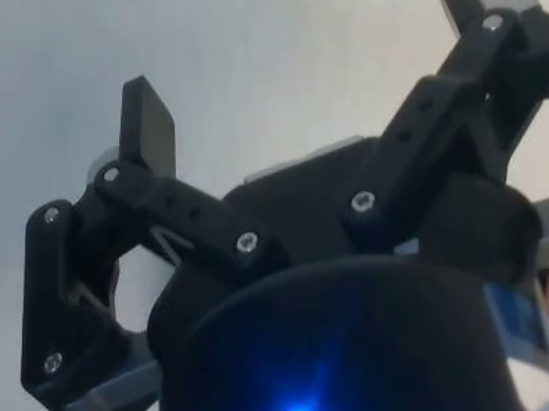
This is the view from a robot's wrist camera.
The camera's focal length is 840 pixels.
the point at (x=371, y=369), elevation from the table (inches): 9.5
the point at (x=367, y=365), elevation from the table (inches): 9.5
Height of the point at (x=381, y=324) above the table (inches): 9.3
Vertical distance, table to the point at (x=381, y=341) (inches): 9.4
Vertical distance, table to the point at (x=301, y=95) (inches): 0.0
